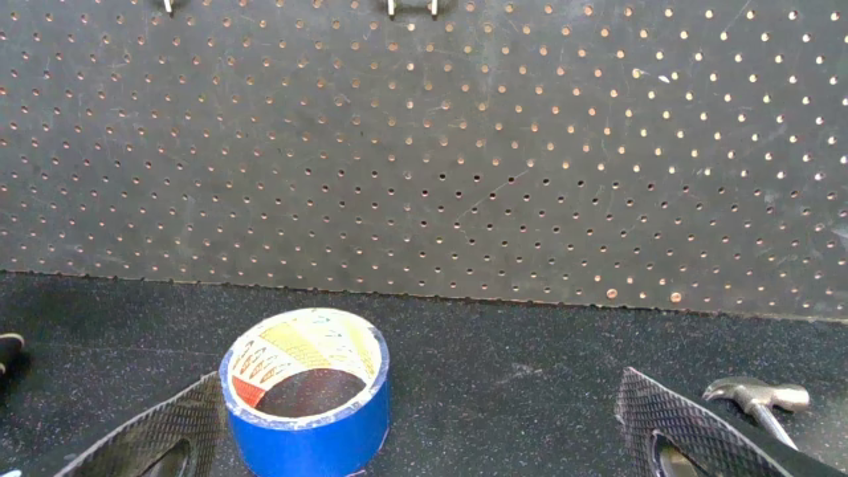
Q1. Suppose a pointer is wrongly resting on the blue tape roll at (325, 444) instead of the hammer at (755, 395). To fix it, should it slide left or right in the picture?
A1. right

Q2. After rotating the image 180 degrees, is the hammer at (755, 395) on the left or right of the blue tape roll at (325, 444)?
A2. left

